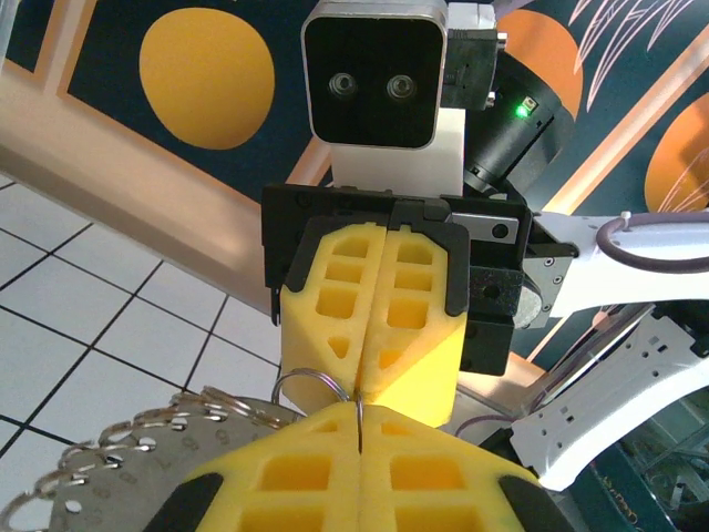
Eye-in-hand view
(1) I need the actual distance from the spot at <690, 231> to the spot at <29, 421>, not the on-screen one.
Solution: approx. 52 centimeters
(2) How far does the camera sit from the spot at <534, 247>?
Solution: approx. 28 centimeters
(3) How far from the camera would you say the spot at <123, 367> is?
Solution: approx. 44 centimeters
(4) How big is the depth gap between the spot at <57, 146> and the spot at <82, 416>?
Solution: approx. 24 centimeters
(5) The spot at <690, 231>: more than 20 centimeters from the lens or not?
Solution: yes
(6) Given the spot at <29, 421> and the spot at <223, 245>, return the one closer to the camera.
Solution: the spot at <29, 421>
